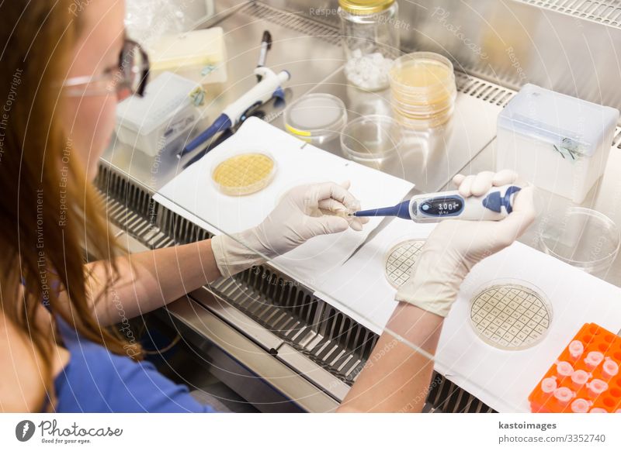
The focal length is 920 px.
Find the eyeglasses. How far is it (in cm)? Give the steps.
Pixel: (116, 78)
Opposite edges: (66, 94), (148, 63)
Size in pixels = √((148 - 66)² + (94 - 63)²) = 88 px
True size ≈ 11.4 cm
Depth = focal length · true size / size in pixels = 920 · 11.4 / 88 = 119.2 cm
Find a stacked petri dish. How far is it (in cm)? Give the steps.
Pixel: (422, 90)
Opposite edges: (421, 52), (424, 129)
Size in pixels = √((424 - 421)² + (129 - 52)²) = 77 px
True size ≈ 10.2 cm
Depth = focal length · true size / size in pixels = 920 · 10.2 / 77 = 121.9 cm
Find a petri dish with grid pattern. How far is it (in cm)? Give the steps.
Pixel: (511, 315)
Opposite edges: (470, 311), (551, 319)
Size in pixels = √((551 - 470)² + (319 - 311)²) = 81 px
True size ≈ 8.9 cm
Depth = focal length · true size / size in pixels = 920 · 8.9 / 81 = 101.1 cm
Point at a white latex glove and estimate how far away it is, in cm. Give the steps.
Pixel: (289, 225)
Opposite edges: (216, 261), (352, 196)
Size in pixels = √((352 - 216)² + (261 - 196)²) = 151 px
True size ≈ 18.3 cm
Depth = focal length · true size / size in pixels = 920 · 18.3 / 151 = 111.5 cm
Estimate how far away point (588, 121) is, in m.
1.04
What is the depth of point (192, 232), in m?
1.18
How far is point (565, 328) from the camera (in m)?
0.99
